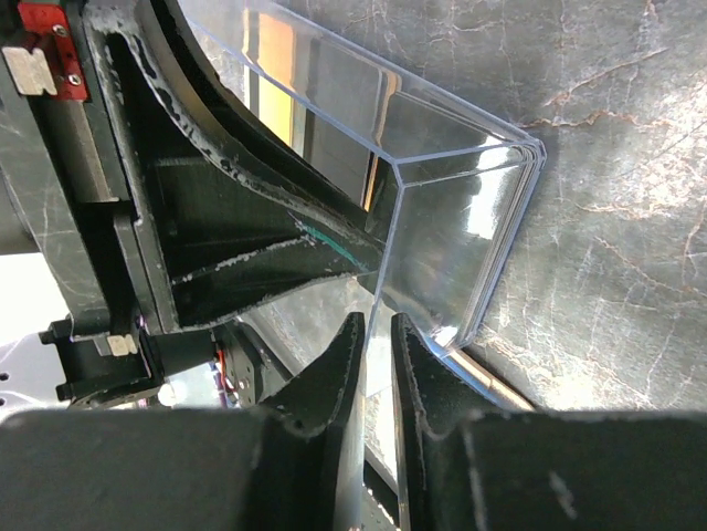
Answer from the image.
Measured point to point, the surface at (690,347) and the surface at (488,45) are 11.2 centimeters apart.
Comparing how far the surface at (138,99) and the surface at (523,254) are from the camera, the nearer is the surface at (138,99).
The estimated depth of the surface at (256,343) from the camera is 42.5 centimeters.
The distance between the lens and the surface at (682,288) is 12.4 centimeters.
